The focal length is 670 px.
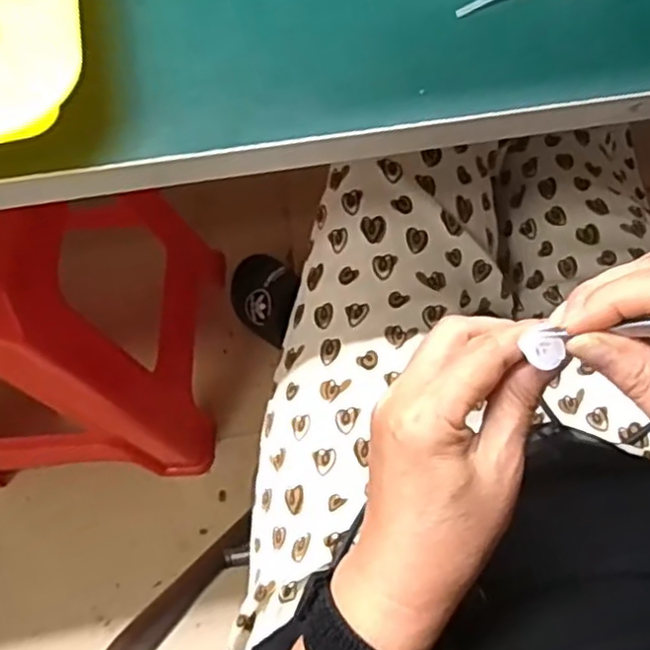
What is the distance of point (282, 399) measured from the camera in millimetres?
476

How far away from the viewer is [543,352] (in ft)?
0.90

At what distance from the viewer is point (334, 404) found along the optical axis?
44.7 cm

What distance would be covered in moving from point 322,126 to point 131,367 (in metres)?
0.57

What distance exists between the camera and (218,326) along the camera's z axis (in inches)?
41.04

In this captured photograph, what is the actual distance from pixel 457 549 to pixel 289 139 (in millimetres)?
193

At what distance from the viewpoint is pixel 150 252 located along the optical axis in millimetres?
927

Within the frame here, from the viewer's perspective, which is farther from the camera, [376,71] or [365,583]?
[376,71]

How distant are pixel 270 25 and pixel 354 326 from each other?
19.5cm

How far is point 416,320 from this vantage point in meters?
0.45

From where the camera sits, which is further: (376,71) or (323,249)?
(323,249)

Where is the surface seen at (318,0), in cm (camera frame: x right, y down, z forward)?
(-0.1, -16.7, 34.7)

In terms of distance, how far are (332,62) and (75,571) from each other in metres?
0.87

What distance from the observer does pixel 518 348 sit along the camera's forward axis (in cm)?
27.5

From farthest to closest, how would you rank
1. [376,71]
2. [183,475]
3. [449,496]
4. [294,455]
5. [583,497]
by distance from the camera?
[183,475], [294,455], [583,497], [376,71], [449,496]

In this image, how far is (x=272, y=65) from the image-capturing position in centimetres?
32.9

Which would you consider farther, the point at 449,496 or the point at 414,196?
the point at 414,196

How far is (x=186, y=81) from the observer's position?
0.33 meters

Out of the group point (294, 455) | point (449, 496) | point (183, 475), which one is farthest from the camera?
point (183, 475)

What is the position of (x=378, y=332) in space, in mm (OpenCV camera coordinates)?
(39, 5, 452)

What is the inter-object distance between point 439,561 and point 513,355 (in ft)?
0.29

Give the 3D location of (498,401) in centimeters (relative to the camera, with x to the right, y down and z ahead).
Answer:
(7.6, 3.3, 28.1)

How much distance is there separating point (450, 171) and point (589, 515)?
0.25 metres
